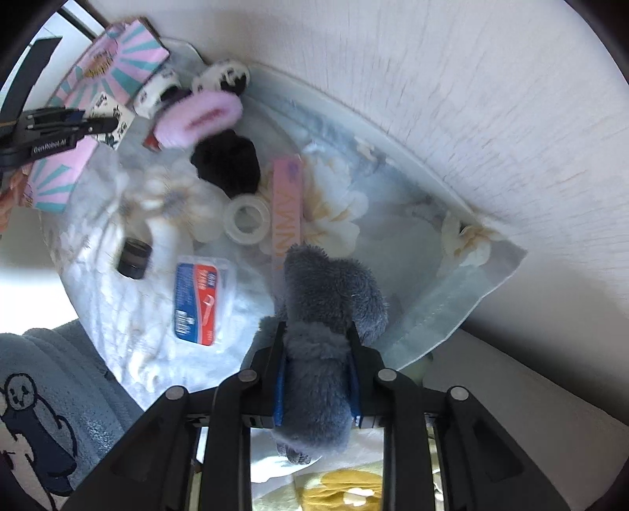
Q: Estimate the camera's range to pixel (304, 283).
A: About 119 millimeters.
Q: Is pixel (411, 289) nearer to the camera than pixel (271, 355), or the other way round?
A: Pixel (271, 355), it seems.
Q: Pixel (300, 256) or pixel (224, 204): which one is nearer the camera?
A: pixel (300, 256)
